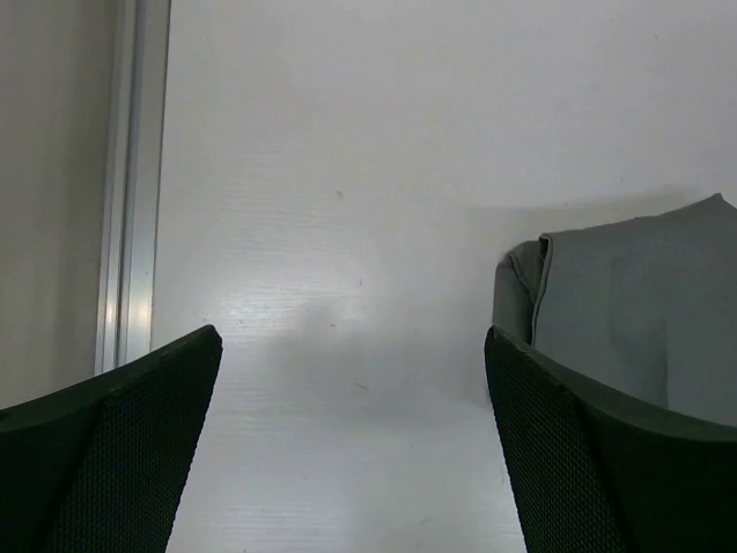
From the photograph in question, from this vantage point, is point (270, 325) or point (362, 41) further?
point (362, 41)

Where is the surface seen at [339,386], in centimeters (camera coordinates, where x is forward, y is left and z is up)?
(38.6, 2.5, -9.4)

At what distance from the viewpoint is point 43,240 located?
36.2 cm

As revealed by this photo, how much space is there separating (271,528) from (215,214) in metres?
0.265

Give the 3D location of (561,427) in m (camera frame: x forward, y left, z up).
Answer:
(0.088, -0.038, -0.029)

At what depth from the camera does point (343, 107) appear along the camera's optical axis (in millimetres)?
410

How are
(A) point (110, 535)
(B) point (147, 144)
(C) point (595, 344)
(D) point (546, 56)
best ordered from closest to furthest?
(A) point (110, 535), (C) point (595, 344), (B) point (147, 144), (D) point (546, 56)

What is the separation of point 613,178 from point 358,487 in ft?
1.214

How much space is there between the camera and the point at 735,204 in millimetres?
448

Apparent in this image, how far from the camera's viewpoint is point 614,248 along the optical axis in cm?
36.3

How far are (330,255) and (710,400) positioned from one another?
1.145 feet

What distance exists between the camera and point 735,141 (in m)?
0.455

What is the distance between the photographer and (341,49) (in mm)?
415

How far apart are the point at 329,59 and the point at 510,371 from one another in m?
0.376

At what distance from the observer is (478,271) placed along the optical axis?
1.347ft

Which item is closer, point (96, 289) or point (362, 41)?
point (96, 289)

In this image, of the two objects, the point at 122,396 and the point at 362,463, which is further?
the point at 362,463

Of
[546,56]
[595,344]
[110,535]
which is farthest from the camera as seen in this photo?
[546,56]

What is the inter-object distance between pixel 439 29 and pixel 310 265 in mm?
255

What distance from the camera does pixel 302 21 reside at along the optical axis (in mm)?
413

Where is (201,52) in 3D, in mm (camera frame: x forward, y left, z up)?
(399, 147, 197)

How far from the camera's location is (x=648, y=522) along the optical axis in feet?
0.208

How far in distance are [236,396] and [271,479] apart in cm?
7.5
